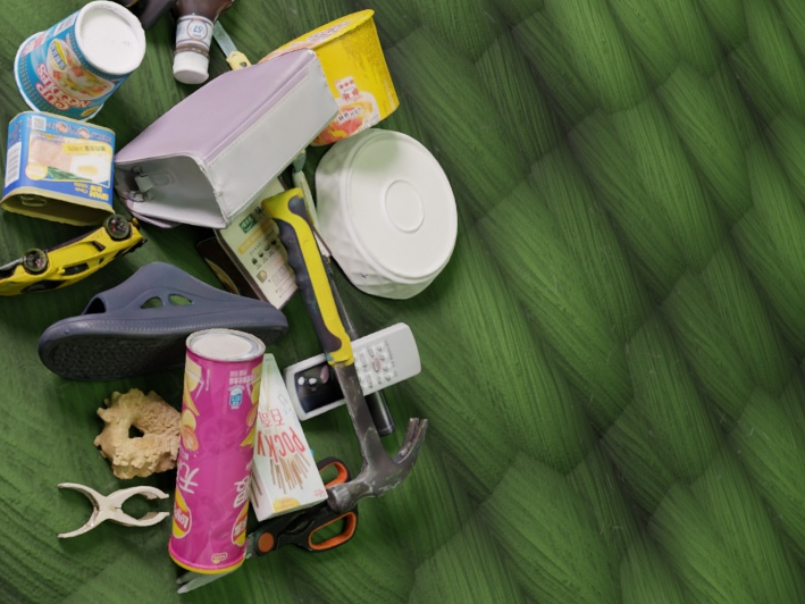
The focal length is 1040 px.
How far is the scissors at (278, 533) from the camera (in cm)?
102.3
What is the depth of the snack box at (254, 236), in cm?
108.1
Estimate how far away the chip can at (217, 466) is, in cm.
92.8
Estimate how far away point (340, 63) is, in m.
1.09
